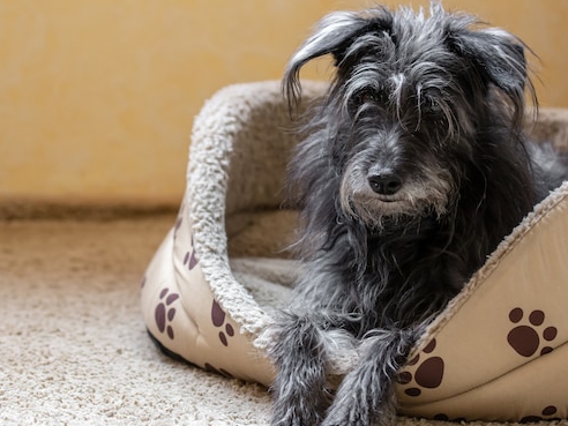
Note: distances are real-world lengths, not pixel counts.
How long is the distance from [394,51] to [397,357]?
2.50 ft

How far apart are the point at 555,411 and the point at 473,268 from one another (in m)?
0.42

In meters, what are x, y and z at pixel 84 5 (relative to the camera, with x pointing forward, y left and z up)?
(3.80, 0.81, 0.85)

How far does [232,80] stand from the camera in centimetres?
395

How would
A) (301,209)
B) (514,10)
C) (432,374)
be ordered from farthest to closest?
(514,10) > (301,209) > (432,374)

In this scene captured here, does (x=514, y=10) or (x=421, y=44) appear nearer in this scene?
(x=421, y=44)

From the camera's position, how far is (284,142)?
3432mm

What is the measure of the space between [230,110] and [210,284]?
2.79ft

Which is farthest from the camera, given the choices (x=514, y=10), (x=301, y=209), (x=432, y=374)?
(x=514, y=10)

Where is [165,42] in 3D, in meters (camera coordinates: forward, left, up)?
(3.87, 0.49, 0.71)

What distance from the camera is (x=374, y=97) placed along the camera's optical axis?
2.35m

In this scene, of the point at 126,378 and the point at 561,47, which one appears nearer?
the point at 126,378

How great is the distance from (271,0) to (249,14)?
11 cm

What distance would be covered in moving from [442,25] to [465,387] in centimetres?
90

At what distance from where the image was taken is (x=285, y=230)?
11.0 ft

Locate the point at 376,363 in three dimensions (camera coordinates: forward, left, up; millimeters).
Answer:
(2189, -217, -351)

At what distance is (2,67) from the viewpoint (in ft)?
12.6

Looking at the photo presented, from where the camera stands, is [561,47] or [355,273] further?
[561,47]

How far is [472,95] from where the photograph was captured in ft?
7.77

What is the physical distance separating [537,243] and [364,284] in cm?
46

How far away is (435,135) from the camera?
2315 mm

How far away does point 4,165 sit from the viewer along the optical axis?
3986 mm

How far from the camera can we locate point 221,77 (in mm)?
3940
